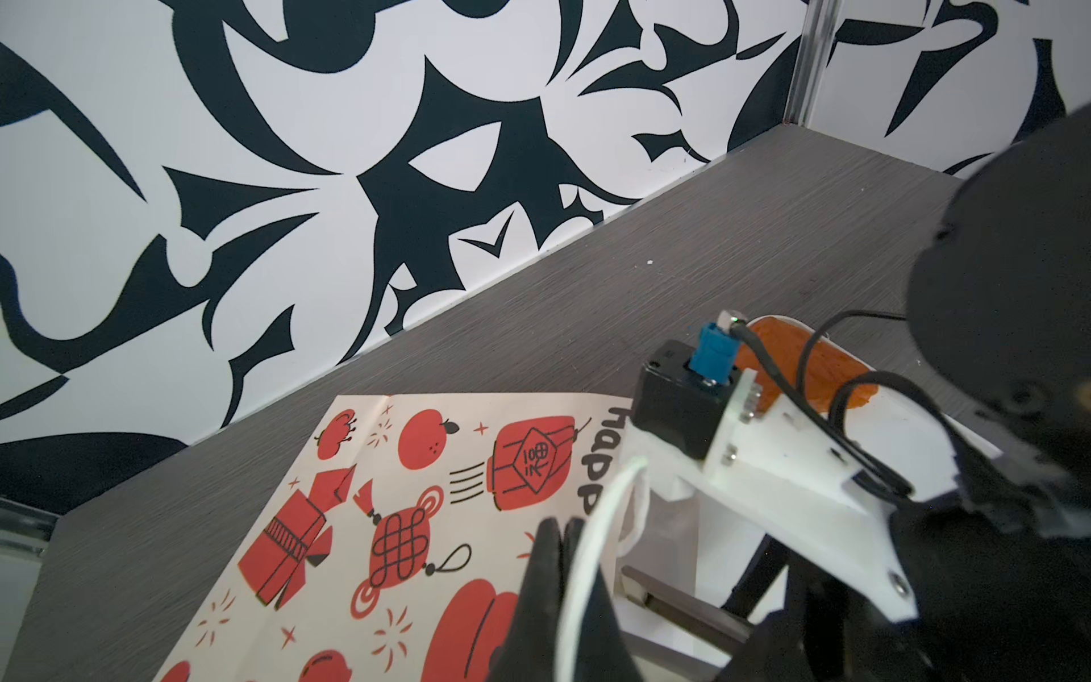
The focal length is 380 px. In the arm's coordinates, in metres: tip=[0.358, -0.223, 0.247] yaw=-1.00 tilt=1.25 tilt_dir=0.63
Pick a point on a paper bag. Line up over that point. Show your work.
Paper bag: pixel (354, 589)
Spot straight below the gripper: (617, 659)
Offset right in the image ≈ -0.209 m
Offset up in the image ≈ 0.048 m
Image right, in the arm's axes = (cos(yaw), sin(yaw)) = (cos(-1.00), sin(-1.00)) = (0.540, -0.841)
Image up, in the arm's axes = (-sin(yaw), cos(yaw)) = (0.841, 0.540)
Move = offset right × image right + offset up × image up = -0.209 × (0.540, -0.841) + 0.048 × (0.841, 0.540) = (-0.072, 0.202) m
New position = tip + move = (0.358, -0.223) + (-0.072, 0.202) = (0.286, -0.021) m
Distance to move = √((-0.072)² + 0.202²) = 0.214 m
Already lined up (within 0.02 m)? 0.214 ≥ 0.02, so no
